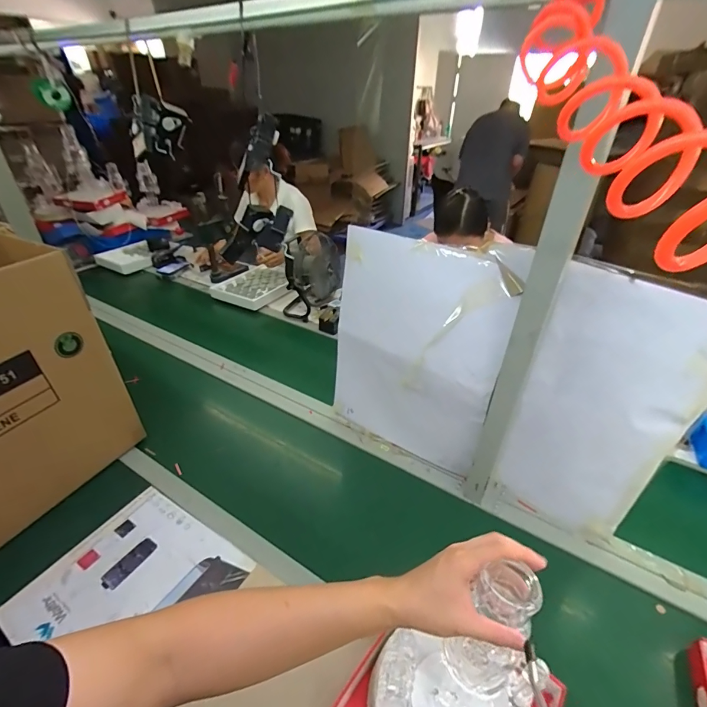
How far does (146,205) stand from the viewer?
217.4 centimetres

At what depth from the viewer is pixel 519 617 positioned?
0.35 meters

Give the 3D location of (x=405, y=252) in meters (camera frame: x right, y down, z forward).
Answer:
(0.099, -0.193, 0.730)

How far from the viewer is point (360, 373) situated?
934 mm

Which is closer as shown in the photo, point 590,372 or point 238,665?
point 238,665

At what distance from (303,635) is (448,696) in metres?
0.30

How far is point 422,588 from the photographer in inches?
14.70

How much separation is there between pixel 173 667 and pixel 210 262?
1.68 m

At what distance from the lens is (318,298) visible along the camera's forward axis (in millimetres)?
1588

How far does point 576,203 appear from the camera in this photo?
46.6 centimetres

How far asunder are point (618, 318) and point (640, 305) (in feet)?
0.11

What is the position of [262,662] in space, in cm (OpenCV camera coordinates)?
(-8.4, 28.6, 35.3)

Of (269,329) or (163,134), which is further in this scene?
(269,329)

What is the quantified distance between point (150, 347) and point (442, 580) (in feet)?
4.22

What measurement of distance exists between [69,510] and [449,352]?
0.83m

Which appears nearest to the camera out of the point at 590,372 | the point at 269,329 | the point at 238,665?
the point at 238,665

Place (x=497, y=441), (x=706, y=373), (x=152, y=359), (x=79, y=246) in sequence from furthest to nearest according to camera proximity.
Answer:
(x=79, y=246), (x=152, y=359), (x=497, y=441), (x=706, y=373)

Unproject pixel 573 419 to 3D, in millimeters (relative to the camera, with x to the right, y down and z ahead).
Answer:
(407, 122, 706)

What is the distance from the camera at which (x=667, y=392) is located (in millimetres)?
582

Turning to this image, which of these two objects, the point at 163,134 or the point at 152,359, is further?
the point at 152,359

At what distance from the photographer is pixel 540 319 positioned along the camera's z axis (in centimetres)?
56.3

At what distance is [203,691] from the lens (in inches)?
13.17

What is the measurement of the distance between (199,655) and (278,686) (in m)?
0.28
